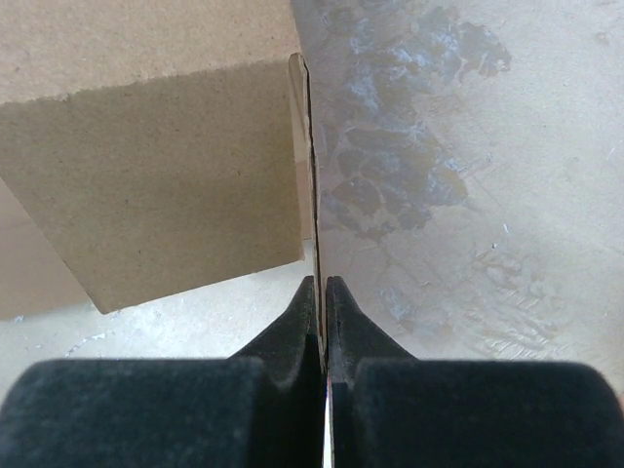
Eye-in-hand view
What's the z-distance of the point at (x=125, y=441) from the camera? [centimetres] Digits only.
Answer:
3.0
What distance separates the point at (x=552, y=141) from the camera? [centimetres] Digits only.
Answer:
25.1
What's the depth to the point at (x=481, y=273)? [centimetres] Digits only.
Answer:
25.7
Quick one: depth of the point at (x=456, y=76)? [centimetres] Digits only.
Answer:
25.4
